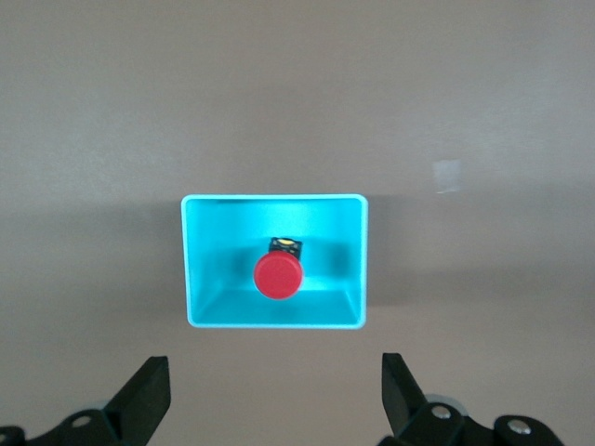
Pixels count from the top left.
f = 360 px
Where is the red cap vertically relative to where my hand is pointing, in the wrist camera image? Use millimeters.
Up: 18 mm.

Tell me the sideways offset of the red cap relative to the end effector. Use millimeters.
Left: 7 mm.

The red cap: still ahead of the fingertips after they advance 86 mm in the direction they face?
Yes.

